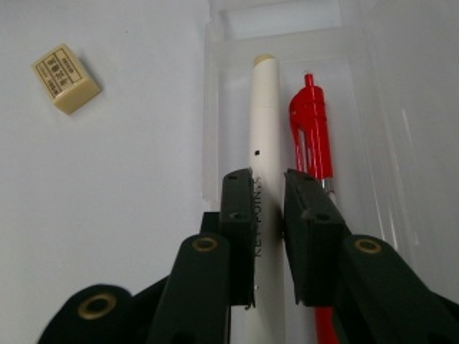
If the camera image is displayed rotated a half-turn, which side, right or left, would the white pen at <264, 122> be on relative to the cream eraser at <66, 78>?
Left
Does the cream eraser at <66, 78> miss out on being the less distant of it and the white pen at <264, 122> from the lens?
Yes
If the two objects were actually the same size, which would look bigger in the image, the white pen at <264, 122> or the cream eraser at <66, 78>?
The white pen
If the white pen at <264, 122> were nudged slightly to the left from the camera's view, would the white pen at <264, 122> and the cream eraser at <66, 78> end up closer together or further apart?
Closer together
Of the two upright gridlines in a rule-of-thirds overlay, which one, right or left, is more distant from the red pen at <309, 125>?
Left
